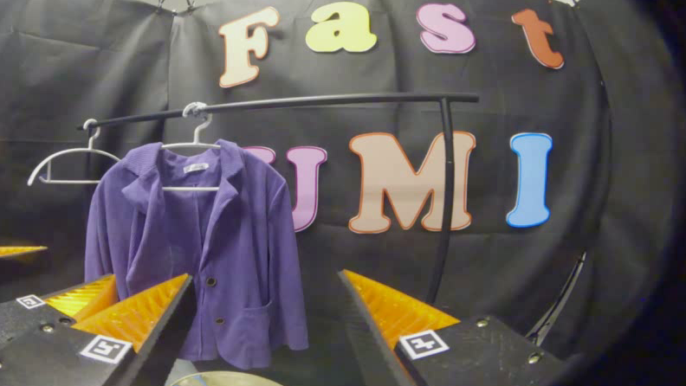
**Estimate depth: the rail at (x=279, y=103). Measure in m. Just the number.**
0.457

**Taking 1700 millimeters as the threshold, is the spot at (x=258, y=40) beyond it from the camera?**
No

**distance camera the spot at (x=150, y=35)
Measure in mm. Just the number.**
748

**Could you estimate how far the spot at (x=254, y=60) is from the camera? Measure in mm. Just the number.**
822

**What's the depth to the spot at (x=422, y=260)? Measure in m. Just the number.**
0.770

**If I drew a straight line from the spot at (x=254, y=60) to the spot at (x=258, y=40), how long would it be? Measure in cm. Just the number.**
9.4

